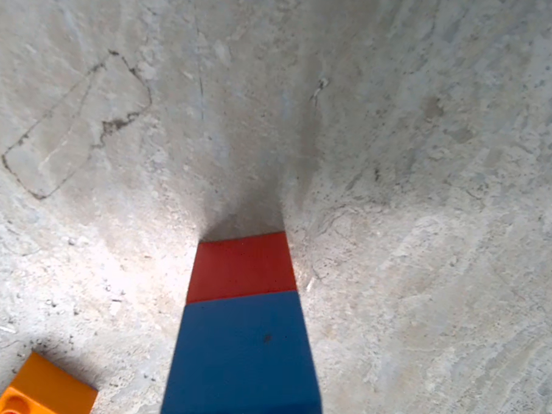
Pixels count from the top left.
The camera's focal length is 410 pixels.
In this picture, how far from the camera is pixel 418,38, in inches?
5.2 in

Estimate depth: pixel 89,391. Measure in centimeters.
16.0 cm

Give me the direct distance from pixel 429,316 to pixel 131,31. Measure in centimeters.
14.3 cm

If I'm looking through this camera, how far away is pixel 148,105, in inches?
5.1 in

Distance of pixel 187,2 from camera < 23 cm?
yes

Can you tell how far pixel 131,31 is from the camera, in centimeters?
12.4 cm

